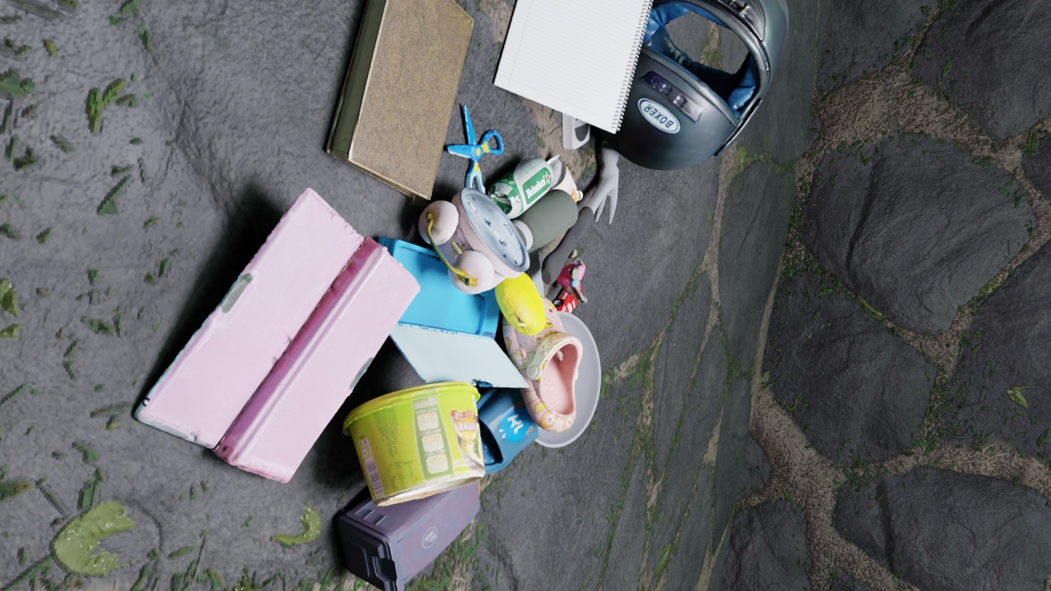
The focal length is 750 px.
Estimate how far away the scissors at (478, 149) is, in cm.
92.0
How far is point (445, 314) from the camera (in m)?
0.843
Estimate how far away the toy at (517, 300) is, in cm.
94.7
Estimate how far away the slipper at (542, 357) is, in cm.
98.7
